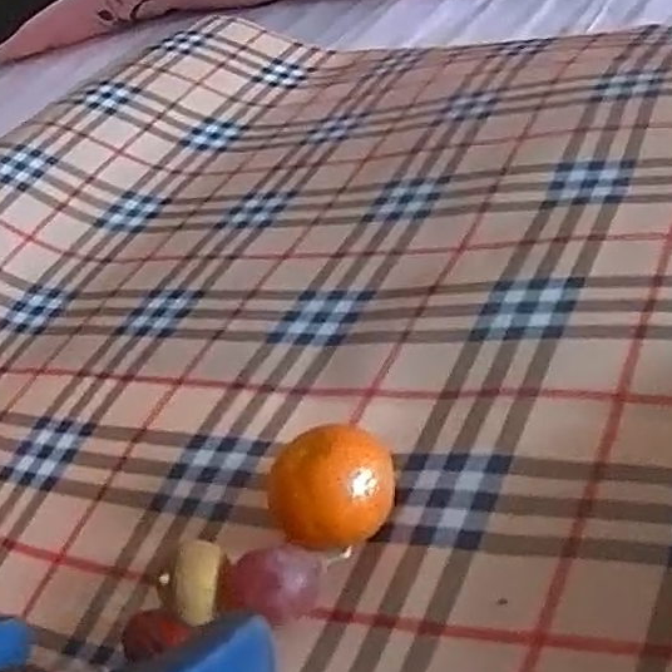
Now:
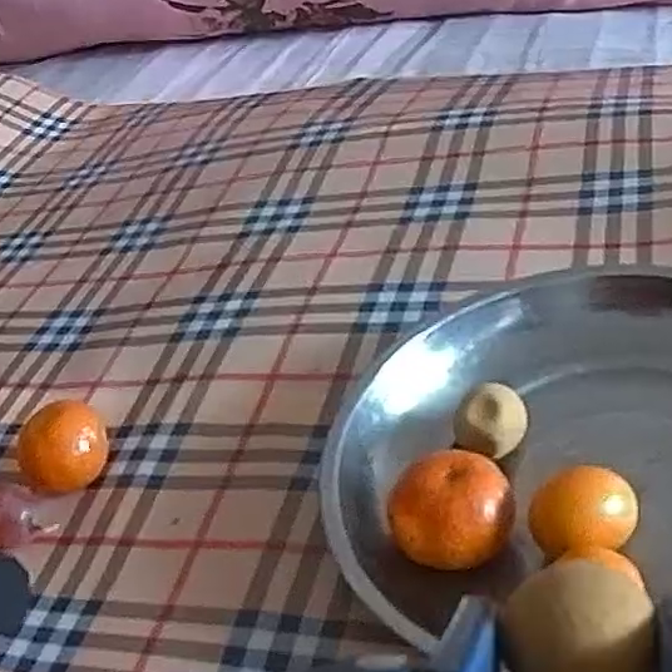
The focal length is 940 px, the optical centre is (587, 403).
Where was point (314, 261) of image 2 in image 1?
[650, 241]
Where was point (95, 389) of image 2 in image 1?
[370, 399]
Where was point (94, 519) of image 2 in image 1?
[382, 589]
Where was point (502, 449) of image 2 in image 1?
out of view
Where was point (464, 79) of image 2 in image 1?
out of view
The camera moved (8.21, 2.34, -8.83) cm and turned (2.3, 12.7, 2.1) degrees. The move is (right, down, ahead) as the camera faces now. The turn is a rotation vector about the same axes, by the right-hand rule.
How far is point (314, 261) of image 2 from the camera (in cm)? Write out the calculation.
Match in image 1: (650, 241)
Lens distortion: too large to triangulate
Depth by eye ~ 48.0 cm
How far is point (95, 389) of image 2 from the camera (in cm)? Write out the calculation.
Match in image 1: (370, 399)
Lens distortion: too large to triangulate
Depth by eye ~ 41.5 cm
